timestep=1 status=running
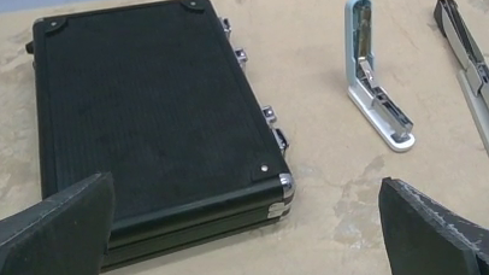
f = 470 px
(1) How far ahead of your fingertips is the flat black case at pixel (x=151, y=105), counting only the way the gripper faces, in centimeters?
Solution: 22.2
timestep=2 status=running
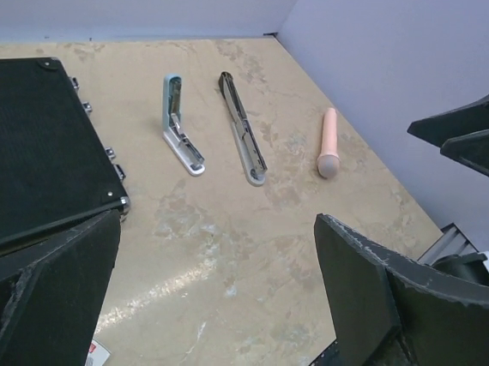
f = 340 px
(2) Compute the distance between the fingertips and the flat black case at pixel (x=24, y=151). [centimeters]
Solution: 37.8
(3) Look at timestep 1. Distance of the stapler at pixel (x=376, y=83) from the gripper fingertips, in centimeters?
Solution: 40.9
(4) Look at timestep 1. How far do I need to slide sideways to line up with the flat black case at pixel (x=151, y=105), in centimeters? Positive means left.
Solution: 10.6
